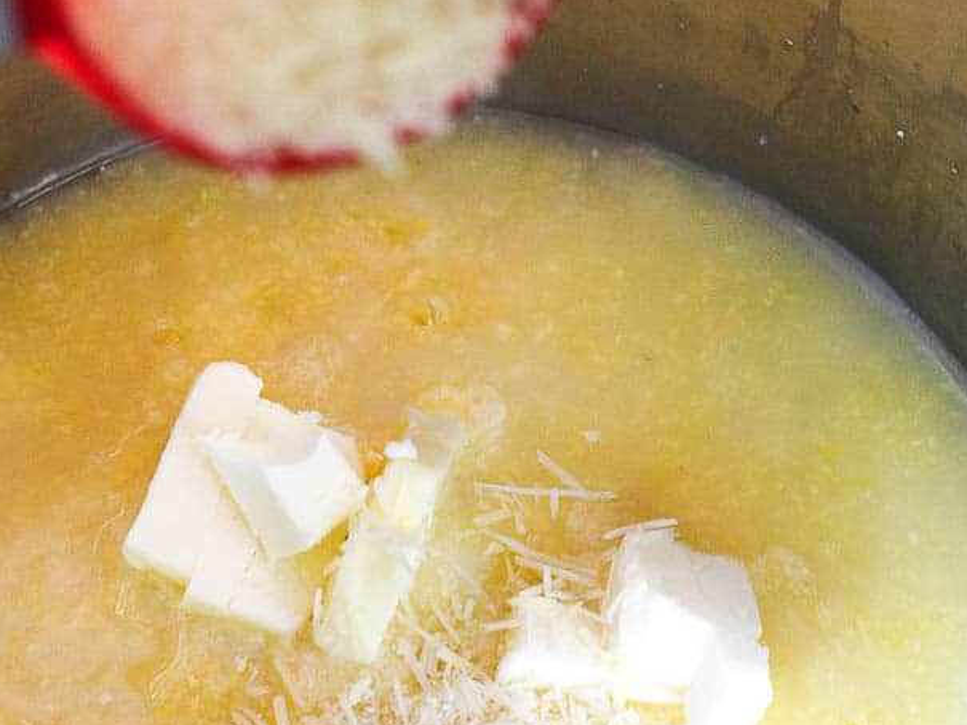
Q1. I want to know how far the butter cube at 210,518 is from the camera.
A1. The estimated depth of the butter cube at 210,518 from the camera is 432 millimetres.

